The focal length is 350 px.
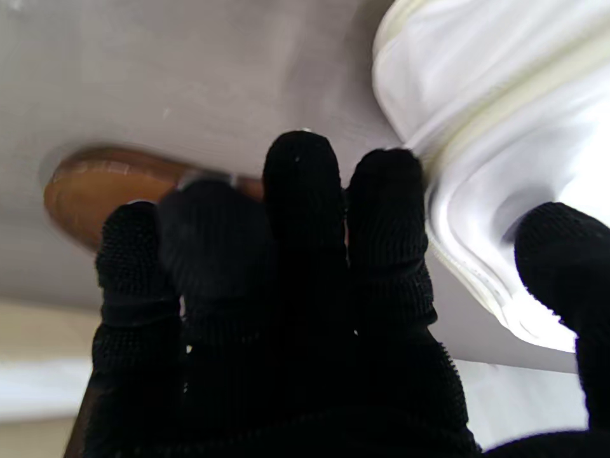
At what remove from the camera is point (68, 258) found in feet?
0.950

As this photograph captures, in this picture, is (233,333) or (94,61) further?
(94,61)

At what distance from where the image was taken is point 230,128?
6.98 inches

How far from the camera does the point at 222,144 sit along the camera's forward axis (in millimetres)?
187

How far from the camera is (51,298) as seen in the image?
1.181 ft

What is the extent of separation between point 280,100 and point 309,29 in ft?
0.115

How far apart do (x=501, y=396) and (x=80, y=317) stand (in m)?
0.641

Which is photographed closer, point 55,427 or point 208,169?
point 208,169

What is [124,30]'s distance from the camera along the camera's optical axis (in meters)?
0.135

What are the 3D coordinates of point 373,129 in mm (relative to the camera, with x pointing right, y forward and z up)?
(36, 181, 52)

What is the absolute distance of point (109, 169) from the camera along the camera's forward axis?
0.191 meters

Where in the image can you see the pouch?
[489,128]

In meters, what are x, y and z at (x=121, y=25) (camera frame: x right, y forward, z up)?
(-0.073, 0.134, 0.081)

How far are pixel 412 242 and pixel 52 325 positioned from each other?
0.450 meters

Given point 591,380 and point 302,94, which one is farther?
point 302,94

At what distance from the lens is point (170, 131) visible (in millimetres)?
178

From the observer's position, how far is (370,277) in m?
0.082

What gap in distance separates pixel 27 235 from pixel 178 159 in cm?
16.1
